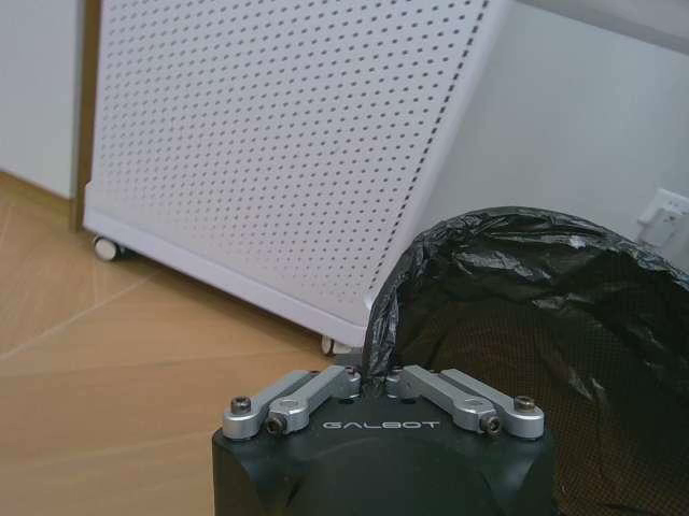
Using depth, how far is the spot at pixel (103, 70) from the spot at pixel (259, 103)?
(1) 0.151 m
(2) 0.834 m
(3) 0.472 m
(4) 0.267 m
(4)

How far is it from the spot at pixel (23, 145) over to the spot at pixel (543, 76)?
(1) 1.607 m
(2) 1.077 m
(3) 0.722 m
(2)

closer to camera: the spot at pixel (543, 76) or the spot at pixel (284, 83)?
(1) the spot at pixel (543, 76)
(2) the spot at pixel (284, 83)
(2)

Compute the depth of the spot at pixel (103, 70) in camera coordinates.
(1) 0.650 m
(2) 0.148 m
(3) 0.310 m
(4) 0.071 m
(1)

Would the spot at pixel (259, 103) be more than 1 m from the camera in this shot?
(1) Yes
(2) No
(2)

Please report the distance between the lens and the spot at pixel (254, 286).
(1) 0.708 m
(2) 0.444 m
(3) 1.800 m
(4) 1.129 m
(1)

What's the range from the camera to the spot at pixel (218, 347)?
(1) 0.684 m
(2) 0.430 m
(1)

Find the distance between the spot at pixel (23, 145) and the camera.
(1) 0.782 m
(2) 0.379 m
(3) 0.184 m
(1)

